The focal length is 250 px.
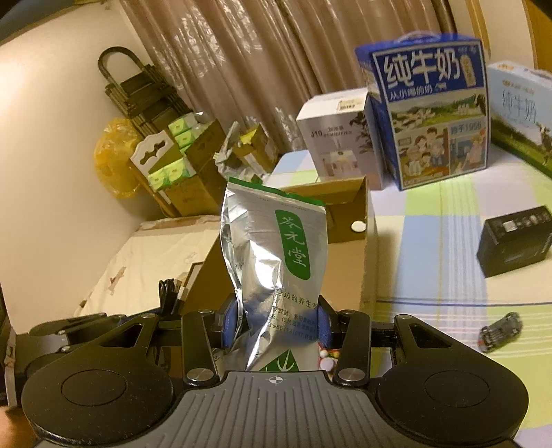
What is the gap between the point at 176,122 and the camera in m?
1.292

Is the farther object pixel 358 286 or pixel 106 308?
pixel 106 308

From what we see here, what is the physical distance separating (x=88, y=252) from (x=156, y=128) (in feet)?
3.111

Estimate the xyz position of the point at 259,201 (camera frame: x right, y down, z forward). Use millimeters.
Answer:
(-10, -23, 155)

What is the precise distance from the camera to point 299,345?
0.113m

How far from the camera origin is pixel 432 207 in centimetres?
41.0

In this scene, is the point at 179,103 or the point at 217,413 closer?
the point at 217,413

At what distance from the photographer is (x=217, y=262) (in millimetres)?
371

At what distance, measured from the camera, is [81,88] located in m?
1.099

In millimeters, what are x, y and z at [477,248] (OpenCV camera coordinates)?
(320, 15, 317)

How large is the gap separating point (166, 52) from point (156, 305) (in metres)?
1.711

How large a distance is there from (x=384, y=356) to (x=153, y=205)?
1754 millimetres

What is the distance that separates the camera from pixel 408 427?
1.43 inches

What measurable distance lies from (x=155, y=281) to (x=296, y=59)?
1.377 meters

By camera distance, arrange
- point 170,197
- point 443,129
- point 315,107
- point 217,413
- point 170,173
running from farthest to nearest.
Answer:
point 170,197
point 170,173
point 315,107
point 443,129
point 217,413

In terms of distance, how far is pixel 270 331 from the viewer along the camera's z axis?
0.356 feet

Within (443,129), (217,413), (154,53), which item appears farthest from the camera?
(154,53)

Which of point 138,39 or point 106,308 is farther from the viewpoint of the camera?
point 138,39

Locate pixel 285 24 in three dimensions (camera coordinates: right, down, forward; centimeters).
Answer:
(5.5, -113.4, 102.2)

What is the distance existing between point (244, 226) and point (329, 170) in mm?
417

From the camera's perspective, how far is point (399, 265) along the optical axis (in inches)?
14.55

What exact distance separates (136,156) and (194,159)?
441 millimetres

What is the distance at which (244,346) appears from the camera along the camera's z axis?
0.111 metres
